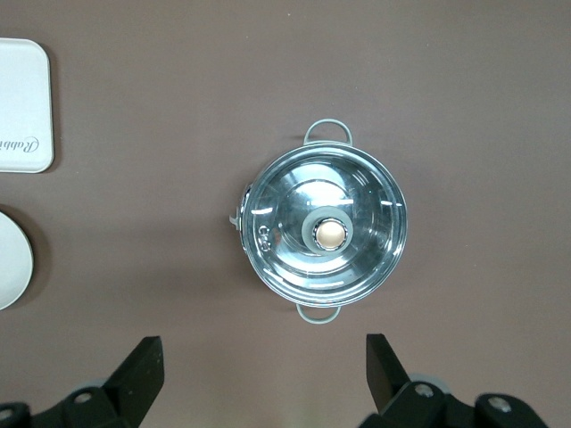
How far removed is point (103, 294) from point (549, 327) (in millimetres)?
855

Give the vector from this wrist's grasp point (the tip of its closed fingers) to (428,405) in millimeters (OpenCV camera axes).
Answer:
(51, -6, -67)

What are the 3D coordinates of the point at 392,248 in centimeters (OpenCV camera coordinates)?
(16.2, 5.1, 53.5)

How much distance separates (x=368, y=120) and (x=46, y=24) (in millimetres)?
570

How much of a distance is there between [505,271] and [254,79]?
1.914 feet

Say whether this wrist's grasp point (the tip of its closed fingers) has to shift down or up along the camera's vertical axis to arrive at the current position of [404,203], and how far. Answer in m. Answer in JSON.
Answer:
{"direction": "up", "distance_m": 0.077}

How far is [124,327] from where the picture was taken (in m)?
0.648

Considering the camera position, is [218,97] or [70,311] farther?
[70,311]

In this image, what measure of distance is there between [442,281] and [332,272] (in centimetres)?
24.1

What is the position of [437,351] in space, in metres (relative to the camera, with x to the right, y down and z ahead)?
(0.291, 0.265, 0.665)

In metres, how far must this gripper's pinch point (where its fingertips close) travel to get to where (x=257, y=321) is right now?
0.509

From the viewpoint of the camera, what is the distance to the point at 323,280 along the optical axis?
552 millimetres

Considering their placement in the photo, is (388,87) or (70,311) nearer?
(388,87)

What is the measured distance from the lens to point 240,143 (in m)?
0.609

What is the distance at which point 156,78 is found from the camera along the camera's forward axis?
0.591 metres

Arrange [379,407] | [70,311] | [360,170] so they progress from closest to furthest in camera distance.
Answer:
[379,407] → [360,170] → [70,311]

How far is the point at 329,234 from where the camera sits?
446 mm

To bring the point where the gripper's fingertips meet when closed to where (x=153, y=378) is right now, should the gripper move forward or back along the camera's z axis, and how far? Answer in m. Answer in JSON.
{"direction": "back", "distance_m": 0.024}

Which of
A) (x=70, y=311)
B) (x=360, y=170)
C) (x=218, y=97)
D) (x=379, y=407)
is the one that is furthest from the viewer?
(x=70, y=311)

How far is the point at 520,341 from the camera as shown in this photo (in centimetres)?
66.7

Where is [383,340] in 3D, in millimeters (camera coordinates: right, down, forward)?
(38, 50, 139)

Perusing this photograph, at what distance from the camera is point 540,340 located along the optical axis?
668 mm

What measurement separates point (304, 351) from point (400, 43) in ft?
1.924

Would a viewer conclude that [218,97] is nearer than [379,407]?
No

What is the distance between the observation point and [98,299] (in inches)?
25.22

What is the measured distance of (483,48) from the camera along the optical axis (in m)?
0.597

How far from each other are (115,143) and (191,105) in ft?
0.491
